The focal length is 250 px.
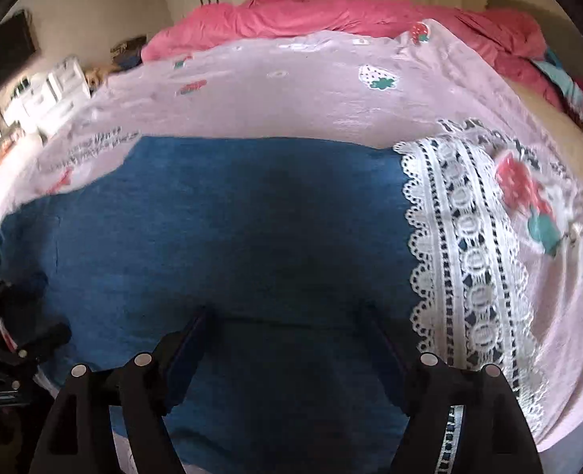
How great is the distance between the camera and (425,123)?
0.199 metres

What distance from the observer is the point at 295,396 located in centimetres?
8.7

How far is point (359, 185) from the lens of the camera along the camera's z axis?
14.2cm

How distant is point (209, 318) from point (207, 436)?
0.192ft

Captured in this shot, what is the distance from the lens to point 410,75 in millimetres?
279

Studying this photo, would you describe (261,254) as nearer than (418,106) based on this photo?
Yes

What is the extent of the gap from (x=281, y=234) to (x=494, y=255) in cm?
11.4

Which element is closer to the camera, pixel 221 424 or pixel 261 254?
pixel 221 424

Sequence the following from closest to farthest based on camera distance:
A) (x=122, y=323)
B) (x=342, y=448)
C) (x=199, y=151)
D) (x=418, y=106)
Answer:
(x=342, y=448) → (x=122, y=323) → (x=199, y=151) → (x=418, y=106)

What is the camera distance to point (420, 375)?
6.3 centimetres

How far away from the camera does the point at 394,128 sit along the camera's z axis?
0.658 feet

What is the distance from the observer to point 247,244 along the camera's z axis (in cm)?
12.9

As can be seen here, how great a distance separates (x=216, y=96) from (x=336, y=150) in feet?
0.770

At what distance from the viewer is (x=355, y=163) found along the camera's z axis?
6.00 inches

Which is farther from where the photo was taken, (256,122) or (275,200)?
(256,122)

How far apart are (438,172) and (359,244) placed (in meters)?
0.071

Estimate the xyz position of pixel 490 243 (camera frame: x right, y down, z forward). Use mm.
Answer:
(101, 2, 94)

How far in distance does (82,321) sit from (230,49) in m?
0.613

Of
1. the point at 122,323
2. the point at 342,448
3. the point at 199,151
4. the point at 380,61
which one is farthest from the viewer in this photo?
the point at 380,61

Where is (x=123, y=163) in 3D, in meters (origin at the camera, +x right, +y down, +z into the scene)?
(-0.165, -0.076, 0.192)

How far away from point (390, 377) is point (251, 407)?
0.194ft

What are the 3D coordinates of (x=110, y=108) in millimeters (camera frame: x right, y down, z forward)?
(-404, -298, 379)

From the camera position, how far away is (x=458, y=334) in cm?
8.7
